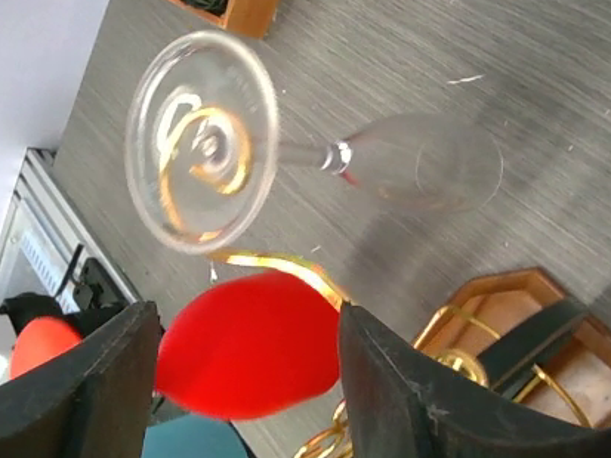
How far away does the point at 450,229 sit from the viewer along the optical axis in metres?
0.416

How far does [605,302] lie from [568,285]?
2.2 centimetres

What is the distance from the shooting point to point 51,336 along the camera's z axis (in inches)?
8.99

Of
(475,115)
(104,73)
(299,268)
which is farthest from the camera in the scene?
(104,73)

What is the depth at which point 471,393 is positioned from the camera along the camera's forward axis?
0.088 meters

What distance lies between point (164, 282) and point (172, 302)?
23mm

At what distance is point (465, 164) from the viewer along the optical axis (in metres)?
0.408

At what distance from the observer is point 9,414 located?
0.239 feet

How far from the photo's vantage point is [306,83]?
0.488 meters

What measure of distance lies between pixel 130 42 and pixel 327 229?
0.334 meters

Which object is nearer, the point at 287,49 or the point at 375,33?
the point at 375,33

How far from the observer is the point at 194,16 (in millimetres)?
570

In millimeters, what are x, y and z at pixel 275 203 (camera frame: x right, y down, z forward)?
(-27, -23, 514)

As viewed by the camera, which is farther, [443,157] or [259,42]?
[259,42]

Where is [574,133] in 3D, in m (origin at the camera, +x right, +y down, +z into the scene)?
(0.162, -0.057, 0.365)

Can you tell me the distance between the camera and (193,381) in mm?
287

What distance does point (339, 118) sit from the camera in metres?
0.469

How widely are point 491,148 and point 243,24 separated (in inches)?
9.10

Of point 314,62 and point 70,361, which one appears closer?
point 70,361

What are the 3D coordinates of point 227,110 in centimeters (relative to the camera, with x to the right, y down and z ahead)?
(-2.5, -3.8, 18.4)

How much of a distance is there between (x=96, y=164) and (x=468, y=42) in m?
0.462

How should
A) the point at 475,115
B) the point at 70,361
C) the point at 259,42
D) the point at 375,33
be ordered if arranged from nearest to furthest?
the point at 70,361 → the point at 475,115 → the point at 375,33 → the point at 259,42

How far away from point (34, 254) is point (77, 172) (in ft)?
0.522
